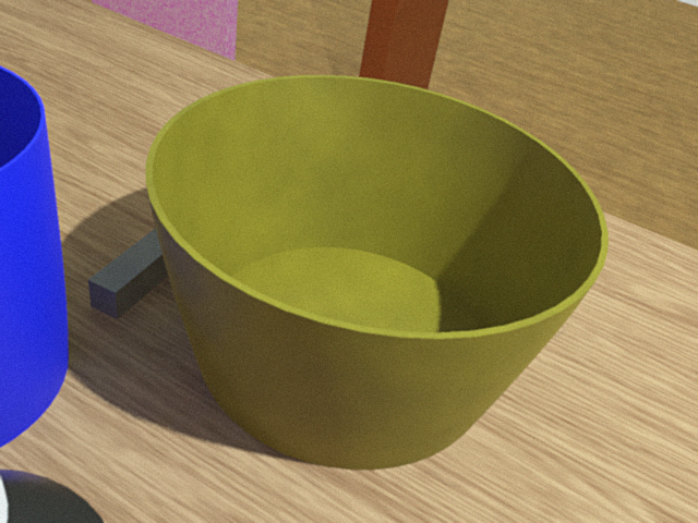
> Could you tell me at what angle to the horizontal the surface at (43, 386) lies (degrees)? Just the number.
86
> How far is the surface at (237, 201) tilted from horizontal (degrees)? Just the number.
77
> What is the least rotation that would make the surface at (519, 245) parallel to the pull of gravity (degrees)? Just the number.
12
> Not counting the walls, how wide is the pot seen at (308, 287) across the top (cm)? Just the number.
17
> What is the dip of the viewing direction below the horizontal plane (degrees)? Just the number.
38
